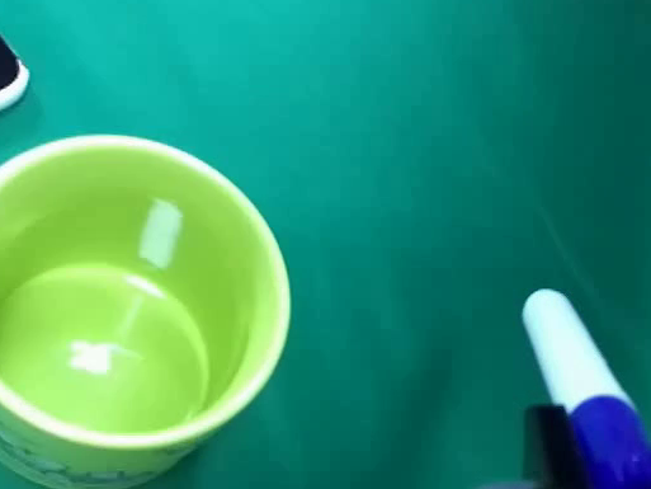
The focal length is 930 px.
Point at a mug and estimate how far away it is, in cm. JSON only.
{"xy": [212, 269], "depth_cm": 29.3}
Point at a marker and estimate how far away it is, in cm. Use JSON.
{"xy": [571, 347], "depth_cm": 20.4}
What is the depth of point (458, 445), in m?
0.38
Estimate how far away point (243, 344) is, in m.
0.28
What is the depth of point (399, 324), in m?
0.38
